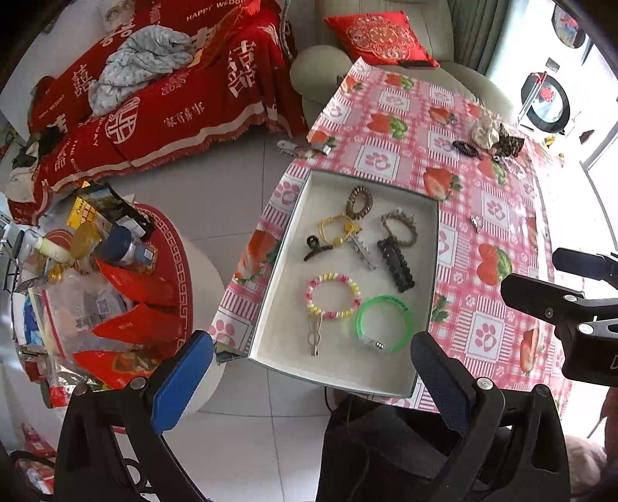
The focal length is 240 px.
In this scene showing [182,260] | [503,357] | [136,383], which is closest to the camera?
[136,383]

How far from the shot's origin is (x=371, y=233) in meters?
0.34

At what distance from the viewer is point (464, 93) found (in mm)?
610

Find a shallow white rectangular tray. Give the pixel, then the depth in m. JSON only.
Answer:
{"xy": [278, 294], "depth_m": 0.324}

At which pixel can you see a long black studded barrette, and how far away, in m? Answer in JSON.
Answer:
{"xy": [396, 263], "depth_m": 0.321}

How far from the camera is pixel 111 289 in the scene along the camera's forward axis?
1.422 ft

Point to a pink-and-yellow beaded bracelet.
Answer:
(333, 295)

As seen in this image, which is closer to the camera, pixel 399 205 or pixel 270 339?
pixel 270 339

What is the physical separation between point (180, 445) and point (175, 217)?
3.493ft

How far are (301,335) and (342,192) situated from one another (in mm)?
227

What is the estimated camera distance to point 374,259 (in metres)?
0.33

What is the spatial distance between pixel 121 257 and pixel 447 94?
38.77 inches

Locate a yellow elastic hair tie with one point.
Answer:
[336, 230]

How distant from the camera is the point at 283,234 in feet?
1.16

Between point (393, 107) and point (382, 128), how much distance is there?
103 mm

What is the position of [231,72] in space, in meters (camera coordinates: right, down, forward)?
(-0.318, -0.763, 0.683)

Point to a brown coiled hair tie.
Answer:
[359, 202]

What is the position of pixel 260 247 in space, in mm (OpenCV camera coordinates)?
(-74, -24, 342)

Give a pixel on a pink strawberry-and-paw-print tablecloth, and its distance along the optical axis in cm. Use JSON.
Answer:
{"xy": [487, 216], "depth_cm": 35.2}

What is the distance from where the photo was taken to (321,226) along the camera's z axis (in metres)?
0.34

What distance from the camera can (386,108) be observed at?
1.482 feet

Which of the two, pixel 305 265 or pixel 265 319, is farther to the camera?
pixel 305 265

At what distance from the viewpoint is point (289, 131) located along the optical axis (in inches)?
39.61
